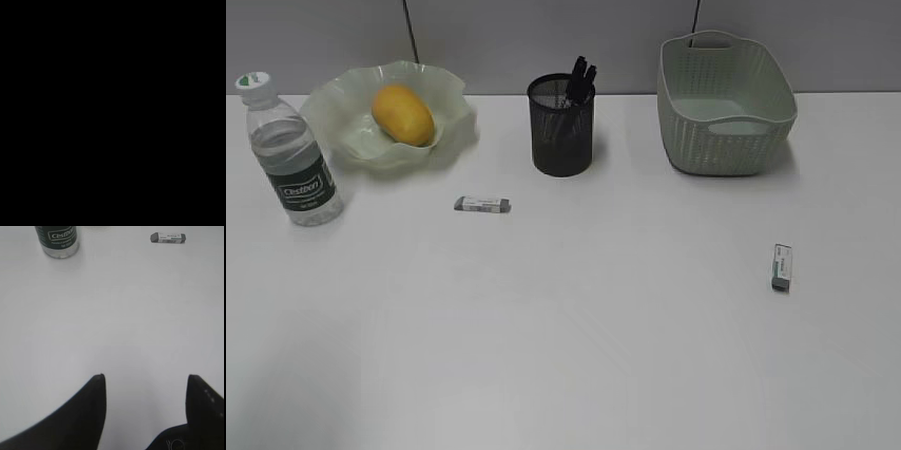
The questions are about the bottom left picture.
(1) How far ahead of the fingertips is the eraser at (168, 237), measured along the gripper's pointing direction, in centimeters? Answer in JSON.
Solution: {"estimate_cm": 35.6}
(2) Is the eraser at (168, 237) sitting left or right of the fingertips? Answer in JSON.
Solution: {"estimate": "right"}
